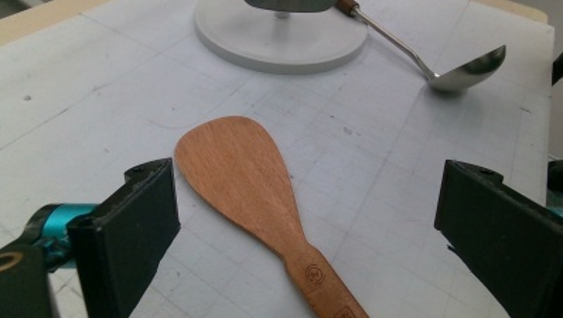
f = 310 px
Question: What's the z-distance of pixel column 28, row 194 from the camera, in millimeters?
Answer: 208 mm

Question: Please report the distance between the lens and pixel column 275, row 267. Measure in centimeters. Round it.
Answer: 19 cm

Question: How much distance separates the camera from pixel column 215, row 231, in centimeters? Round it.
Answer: 21 cm

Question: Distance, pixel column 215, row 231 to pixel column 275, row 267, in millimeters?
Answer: 46 mm

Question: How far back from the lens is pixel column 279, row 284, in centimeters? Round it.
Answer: 19 cm

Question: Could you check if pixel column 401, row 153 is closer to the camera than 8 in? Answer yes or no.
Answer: no

